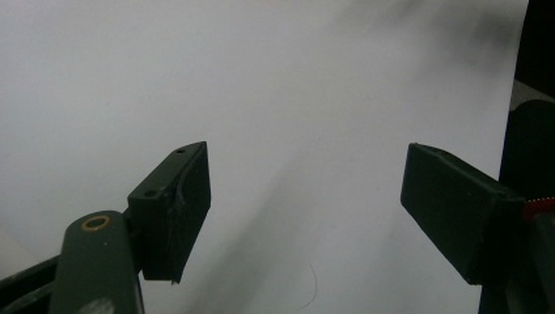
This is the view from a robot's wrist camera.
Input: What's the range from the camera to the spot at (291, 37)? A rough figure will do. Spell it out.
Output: Two hundred forty-nine millimetres.
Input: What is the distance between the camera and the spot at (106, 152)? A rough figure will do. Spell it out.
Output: One hundred sixty-one millimetres.
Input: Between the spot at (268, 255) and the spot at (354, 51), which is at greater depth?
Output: The spot at (354, 51).
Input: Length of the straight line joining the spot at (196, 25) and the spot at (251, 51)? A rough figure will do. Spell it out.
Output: Fifty-four millimetres.
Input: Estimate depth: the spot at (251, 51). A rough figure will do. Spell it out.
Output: Two hundred thirty-one millimetres.
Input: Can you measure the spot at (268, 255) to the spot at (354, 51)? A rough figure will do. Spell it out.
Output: One hundred ninety-three millimetres.
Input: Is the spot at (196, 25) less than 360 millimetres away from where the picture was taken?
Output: Yes.
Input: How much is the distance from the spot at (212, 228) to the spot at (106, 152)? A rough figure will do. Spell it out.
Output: Seventy-seven millimetres.
